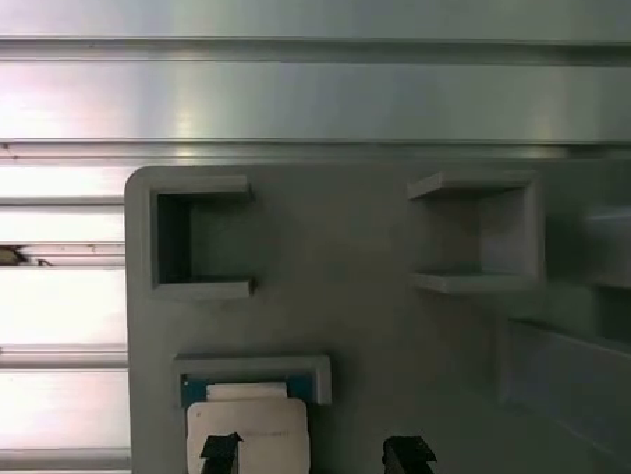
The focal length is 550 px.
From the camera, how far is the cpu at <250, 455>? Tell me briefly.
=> Relative to the camera, the cpu at <250, 455> sits at a depth of 191mm.
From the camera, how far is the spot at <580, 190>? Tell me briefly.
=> Relative to the camera, the spot at <580, 190> sits at a depth of 219mm.
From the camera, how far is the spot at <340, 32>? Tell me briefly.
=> Relative to the camera, the spot at <340, 32> sits at a depth of 218mm.
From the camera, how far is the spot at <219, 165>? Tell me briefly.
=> Relative to the camera, the spot at <219, 165> sits at a depth of 206mm.
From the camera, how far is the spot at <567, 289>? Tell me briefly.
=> Relative to the camera, the spot at <567, 289> sits at a depth of 219mm.
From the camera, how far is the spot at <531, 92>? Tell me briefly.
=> Relative to the camera, the spot at <531, 92> sits at a depth of 225mm.
